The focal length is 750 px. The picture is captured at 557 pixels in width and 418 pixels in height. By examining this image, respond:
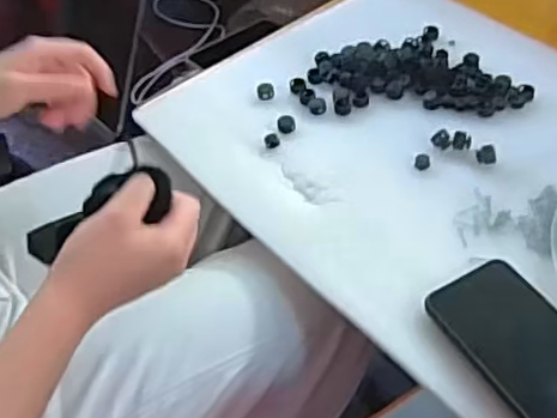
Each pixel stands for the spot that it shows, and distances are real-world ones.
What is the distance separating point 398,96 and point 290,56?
12.8 cm

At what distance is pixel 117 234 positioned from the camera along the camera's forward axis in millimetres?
497

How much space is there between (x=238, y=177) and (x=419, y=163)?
16.5 centimetres

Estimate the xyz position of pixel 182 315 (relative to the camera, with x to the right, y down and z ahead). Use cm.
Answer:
(-7.6, 8.4, 61.0)

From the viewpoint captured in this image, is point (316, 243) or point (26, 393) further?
point (316, 243)

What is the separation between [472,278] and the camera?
0.56 meters

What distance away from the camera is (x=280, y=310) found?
622 millimetres

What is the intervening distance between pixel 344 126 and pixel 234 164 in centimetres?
11.2

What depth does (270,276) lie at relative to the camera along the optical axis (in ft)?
2.08

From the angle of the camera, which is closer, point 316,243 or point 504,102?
point 316,243

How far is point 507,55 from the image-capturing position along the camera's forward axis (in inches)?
29.52

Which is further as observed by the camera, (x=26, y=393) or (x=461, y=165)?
(x=461, y=165)

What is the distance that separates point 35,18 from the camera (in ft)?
6.52

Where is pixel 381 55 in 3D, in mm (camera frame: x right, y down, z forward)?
(105, -156, 745)

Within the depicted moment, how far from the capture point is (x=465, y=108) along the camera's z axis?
70.2cm

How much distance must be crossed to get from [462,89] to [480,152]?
0.09m

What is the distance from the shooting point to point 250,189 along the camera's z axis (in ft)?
2.22

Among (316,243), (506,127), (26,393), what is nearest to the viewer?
(26,393)

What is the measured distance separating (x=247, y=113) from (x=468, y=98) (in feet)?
0.71

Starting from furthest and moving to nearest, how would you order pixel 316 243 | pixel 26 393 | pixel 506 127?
pixel 506 127 → pixel 316 243 → pixel 26 393

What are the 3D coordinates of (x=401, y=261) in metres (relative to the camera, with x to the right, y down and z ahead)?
(0.098, 0.041, 0.593)

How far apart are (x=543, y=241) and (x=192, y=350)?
0.29m

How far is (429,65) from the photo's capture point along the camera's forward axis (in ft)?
2.39
